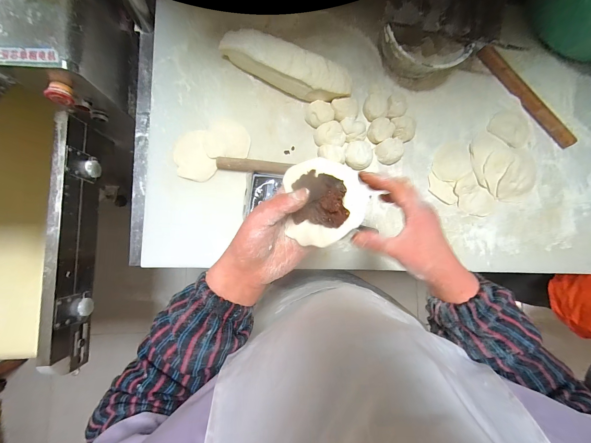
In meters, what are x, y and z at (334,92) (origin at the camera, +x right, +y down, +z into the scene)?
(0.077, -0.257, 0.505)

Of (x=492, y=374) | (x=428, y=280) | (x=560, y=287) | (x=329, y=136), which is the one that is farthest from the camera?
(x=560, y=287)

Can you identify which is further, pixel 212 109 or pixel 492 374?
pixel 212 109

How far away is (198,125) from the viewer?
52.0cm

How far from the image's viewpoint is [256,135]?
0.533 m

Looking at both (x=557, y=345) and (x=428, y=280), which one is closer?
(x=428, y=280)

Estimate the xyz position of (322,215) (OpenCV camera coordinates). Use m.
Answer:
(0.027, -0.006, 0.250)

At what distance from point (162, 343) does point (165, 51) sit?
1.862ft

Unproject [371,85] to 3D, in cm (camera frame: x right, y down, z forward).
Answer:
(16.7, -29.9, 55.9)

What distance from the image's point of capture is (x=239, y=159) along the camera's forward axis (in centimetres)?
51.0

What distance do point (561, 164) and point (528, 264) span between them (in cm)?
24.5

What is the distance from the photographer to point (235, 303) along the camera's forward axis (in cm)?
26.6

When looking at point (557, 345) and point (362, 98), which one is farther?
point (557, 345)

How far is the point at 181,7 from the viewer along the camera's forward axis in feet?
1.753

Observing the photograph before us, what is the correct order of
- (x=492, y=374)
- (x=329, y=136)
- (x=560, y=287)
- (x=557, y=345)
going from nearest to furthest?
(x=492, y=374), (x=329, y=136), (x=560, y=287), (x=557, y=345)

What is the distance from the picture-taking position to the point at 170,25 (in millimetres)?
532

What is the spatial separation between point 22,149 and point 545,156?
125.2 centimetres

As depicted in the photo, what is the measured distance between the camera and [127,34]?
1.818ft

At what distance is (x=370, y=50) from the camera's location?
0.560 m

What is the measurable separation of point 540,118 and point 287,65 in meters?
0.569

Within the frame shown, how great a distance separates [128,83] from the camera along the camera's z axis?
55.8 cm

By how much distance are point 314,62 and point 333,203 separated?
0.383 meters

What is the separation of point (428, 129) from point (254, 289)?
52.4 centimetres
